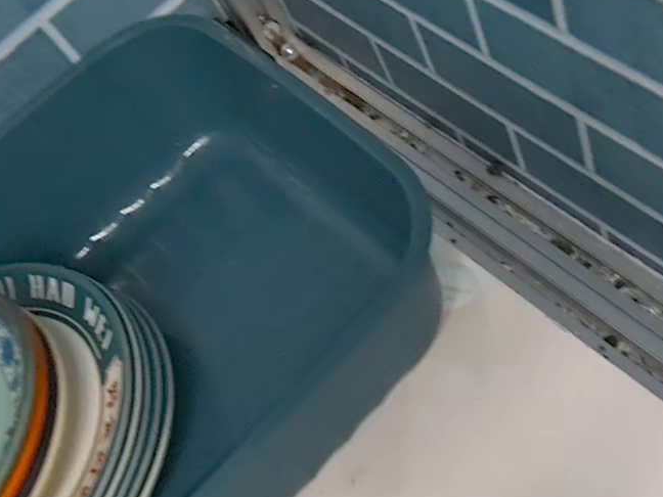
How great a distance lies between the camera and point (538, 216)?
428 millimetres

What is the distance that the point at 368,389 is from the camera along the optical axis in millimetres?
316

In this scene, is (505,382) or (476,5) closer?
(505,382)

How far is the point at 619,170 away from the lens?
33.7cm

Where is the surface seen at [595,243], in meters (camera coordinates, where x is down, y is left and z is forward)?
(-0.006, -0.156, 0.398)

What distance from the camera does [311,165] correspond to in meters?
0.422

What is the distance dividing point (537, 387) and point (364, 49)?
0.285 meters

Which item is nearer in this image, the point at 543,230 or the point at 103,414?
the point at 103,414

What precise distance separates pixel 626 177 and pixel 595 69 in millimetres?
57

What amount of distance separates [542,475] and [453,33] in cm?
22.5

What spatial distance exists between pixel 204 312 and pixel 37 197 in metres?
0.109

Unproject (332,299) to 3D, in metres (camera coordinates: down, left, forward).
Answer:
(0.026, -0.003, 0.389)

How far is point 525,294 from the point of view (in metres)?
0.362

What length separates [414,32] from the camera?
43.3cm

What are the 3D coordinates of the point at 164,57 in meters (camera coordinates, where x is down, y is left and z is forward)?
(-0.092, 0.082, 0.459)

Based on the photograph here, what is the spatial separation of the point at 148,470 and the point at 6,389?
0.233 ft

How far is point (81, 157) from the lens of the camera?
464mm

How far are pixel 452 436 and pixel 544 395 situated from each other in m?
0.048

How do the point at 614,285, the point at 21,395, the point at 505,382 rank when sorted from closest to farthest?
the point at 505,382 < the point at 21,395 < the point at 614,285

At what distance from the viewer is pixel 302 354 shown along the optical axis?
14.90 inches

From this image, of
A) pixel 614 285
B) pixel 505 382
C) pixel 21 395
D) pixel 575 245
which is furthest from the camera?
pixel 575 245

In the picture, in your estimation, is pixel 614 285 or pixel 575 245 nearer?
pixel 614 285

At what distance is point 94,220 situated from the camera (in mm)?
474
